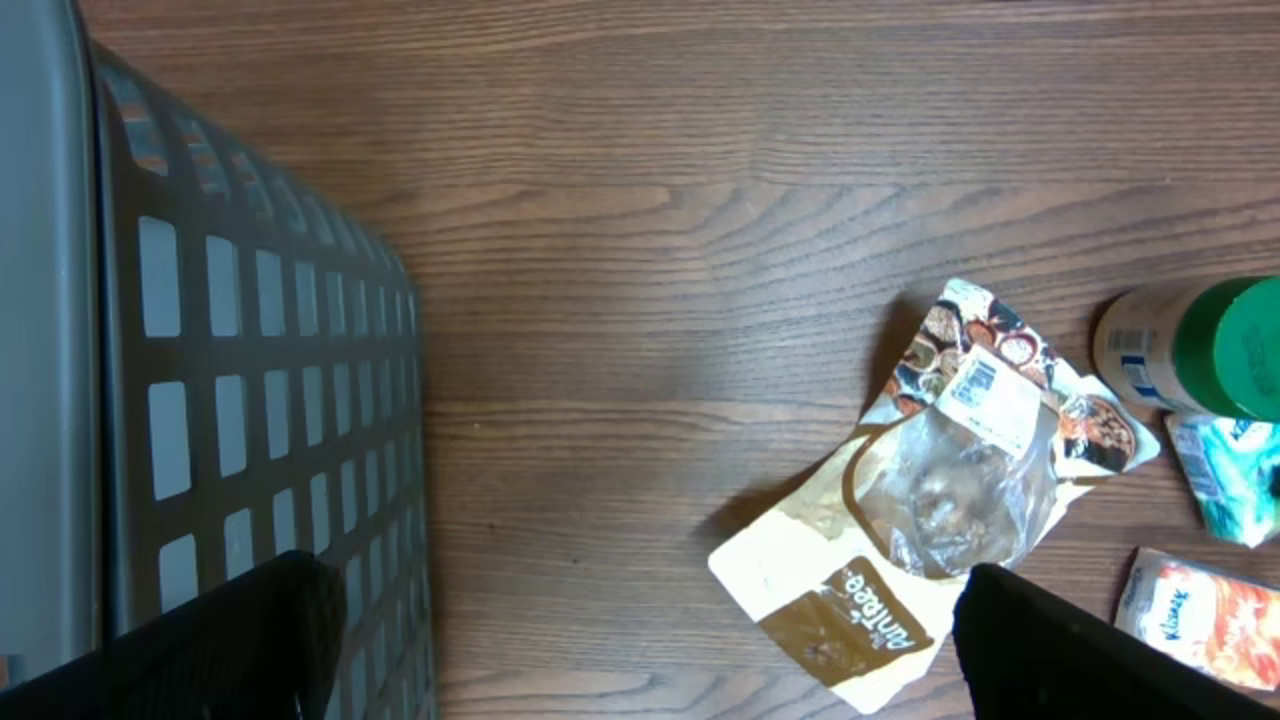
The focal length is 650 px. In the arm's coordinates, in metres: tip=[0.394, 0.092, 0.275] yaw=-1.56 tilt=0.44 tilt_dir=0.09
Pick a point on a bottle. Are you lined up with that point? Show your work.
Bottle: at (1189, 333)
Spot straight below the gripper: (657, 413)
Error right in the image ≈ 0.243 m
Error up in the image ≈ 0.047 m
Image right, in the arm's axes = (cos(yaw), sin(yaw)) = (cos(-1.56), sin(-1.56)) = (0.011, -1.000)
Image up, in the arm's axes = (-sin(yaw), cos(yaw)) = (1.000, 0.011)
Move = error right * image right + error up * image up = 0.243 * (0.011, -1.000) + 0.047 * (1.000, 0.011) = (0.050, -0.242) m
Target = tip + move = (0.394, 0.092) + (0.050, -0.242) = (0.444, -0.150) m
Length of the move = sqrt(0.050^2 + (-0.242)^2) = 0.247 m
Lined up (within 0.02 m)? 0.247 >= 0.02, so no
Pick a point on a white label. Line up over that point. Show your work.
White label: at (989, 401)
Spot straight below the gripper: (657, 413)
Error right in the image ≈ 0.165 m
Error up in the image ≈ 0.013 m
Image right, in the arm's axes = (cos(yaw), sin(yaw)) = (cos(-1.56), sin(-1.56)) = (0.011, -1.000)
Image up, in the arm's axes = (-sin(yaw), cos(yaw)) = (1.000, 0.011)
Move = error right * image right + error up * image up = 0.165 * (0.011, -1.000) + 0.013 * (1.000, 0.011) = (0.015, -0.165) m
Target = tip + move = (0.394, 0.092) + (0.015, -0.165) = (0.409, -0.073) m
Length of the move = sqrt(0.015^2 + (-0.165)^2) = 0.166 m
Lined up to begin with (within 0.02 m)? 0.166 >= 0.02, so no
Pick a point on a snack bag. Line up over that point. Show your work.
Snack bag: at (935, 499)
Spot straight below the gripper: (657, 413)
Error right in the image ≈ 0.146 m
Error up in the image ≈ -0.040 m
Image right, in the arm's axes = (cos(yaw), sin(yaw)) = (cos(-1.56), sin(-1.56)) = (0.011, -1.000)
Image up, in the arm's axes = (-sin(yaw), cos(yaw)) = (1.000, 0.011)
Move = error right * image right + error up * image up = 0.146 * (0.011, -1.000) + (-0.040) * (1.000, 0.011) = (-0.038, -0.146) m
Target = tip + move = (0.394, 0.092) + (-0.038, -0.146) = (0.356, -0.054) m
Length of the move = sqrt((-0.038)^2 + (-0.146)^2) = 0.151 m
Lined up to begin with (within 0.02 m)? 0.151 >= 0.02, so no
